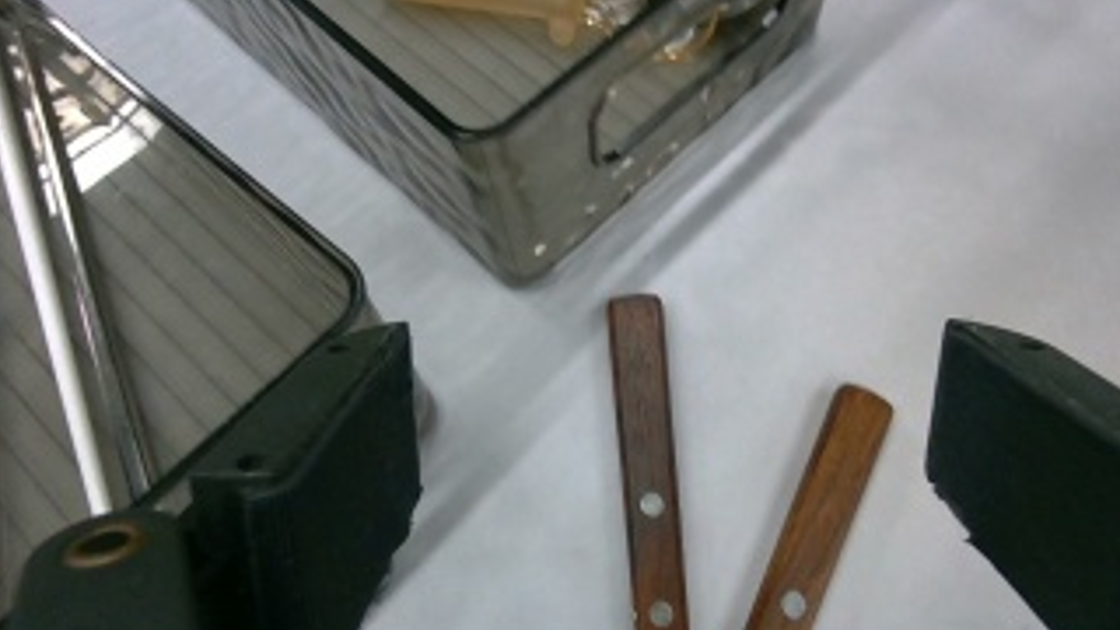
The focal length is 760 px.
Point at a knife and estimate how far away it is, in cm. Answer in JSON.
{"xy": [848, 439], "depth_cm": 20.1}
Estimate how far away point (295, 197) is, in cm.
25.1
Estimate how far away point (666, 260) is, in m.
0.237
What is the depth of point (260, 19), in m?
0.225
